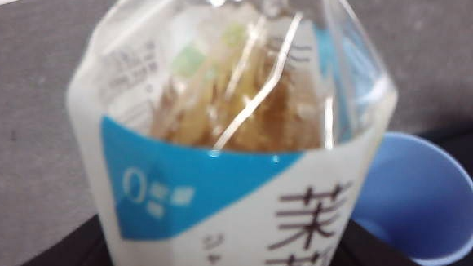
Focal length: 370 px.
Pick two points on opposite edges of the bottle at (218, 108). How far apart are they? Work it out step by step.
True span ≈ 32.6 cm
Edge pixels: (68, 108), (393, 108)
Span in pixels = 393 - 68 = 325 px
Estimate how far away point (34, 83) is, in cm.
46.6
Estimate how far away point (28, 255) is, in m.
0.328
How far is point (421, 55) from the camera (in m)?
0.435
